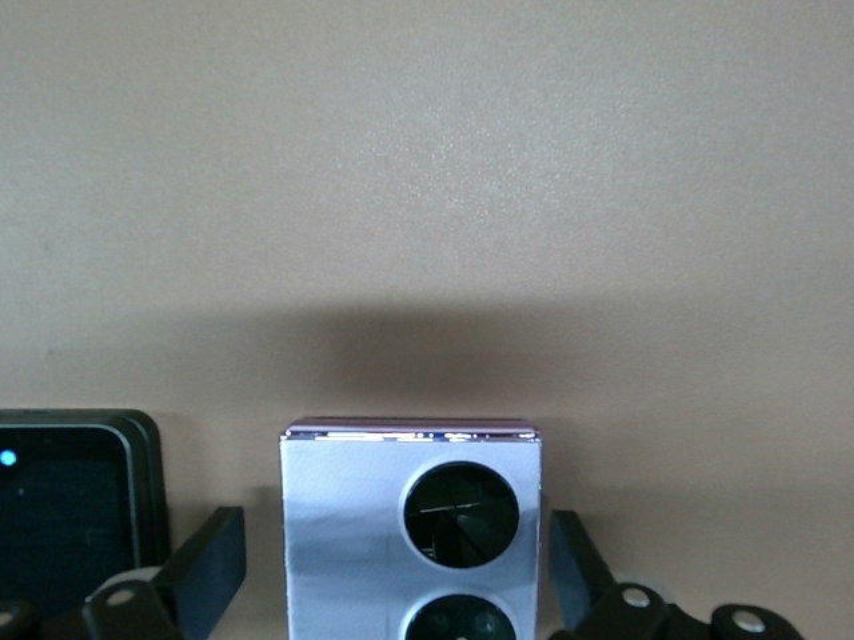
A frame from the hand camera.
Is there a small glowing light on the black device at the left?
Yes, there is a small bluish light on it.
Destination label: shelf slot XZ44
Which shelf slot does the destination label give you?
The label gives shelf slot XZ44.
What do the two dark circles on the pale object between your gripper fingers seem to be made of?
Dark, shiny glass or plastic
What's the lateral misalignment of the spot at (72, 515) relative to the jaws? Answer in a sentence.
It's 9.5cm left.
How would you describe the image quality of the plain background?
Slightly grainy and softly lit
